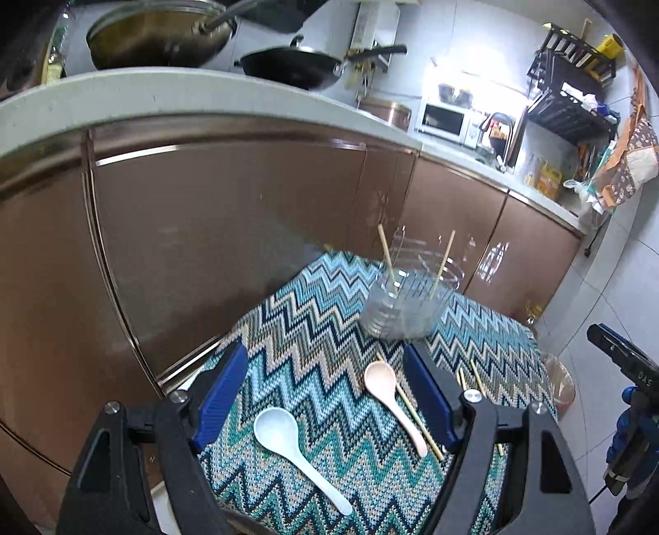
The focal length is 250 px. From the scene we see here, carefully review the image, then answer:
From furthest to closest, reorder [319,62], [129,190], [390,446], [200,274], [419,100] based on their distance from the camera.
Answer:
[419,100] > [319,62] > [200,274] > [390,446] > [129,190]

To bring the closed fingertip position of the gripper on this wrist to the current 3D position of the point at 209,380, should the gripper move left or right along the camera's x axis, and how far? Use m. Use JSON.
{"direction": "left", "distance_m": 0.043}

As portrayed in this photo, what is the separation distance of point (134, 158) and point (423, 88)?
1.759 metres

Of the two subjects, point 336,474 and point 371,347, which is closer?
point 336,474

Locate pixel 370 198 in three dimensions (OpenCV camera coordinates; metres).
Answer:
(0.130, -0.232, 0.710)

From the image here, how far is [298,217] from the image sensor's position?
44.0cm

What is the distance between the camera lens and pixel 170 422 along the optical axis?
5.9 centimetres

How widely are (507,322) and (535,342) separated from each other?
0.330 feet

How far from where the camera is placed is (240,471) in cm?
19.3

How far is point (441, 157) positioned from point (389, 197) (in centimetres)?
37.0

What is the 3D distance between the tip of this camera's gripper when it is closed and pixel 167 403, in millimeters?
84

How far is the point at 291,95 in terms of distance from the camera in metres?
0.271

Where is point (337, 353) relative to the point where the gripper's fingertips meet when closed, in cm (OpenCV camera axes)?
(1.8, 7.8, 23.2)

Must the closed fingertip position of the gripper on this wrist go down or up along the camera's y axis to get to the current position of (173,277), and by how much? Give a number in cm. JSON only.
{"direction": "up", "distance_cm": 3.5}

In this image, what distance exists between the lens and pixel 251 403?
0.876 feet

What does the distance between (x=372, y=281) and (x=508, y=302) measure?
93.3 cm

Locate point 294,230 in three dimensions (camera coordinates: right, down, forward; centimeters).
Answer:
(-5.7, -8.4, 44.9)

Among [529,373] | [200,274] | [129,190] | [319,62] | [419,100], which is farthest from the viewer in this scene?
[419,100]

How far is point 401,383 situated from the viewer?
33.4 centimetres

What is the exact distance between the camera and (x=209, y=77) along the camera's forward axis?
0.170 meters

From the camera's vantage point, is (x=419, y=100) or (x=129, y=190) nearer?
(x=129, y=190)

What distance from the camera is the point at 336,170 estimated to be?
1.568 feet

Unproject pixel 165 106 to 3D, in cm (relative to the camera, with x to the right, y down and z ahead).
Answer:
(-14.2, -15.2, 15.3)

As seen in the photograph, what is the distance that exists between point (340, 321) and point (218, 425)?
1.172 ft

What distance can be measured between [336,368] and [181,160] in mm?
323

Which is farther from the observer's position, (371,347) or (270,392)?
(371,347)

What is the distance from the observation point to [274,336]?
0.368 m
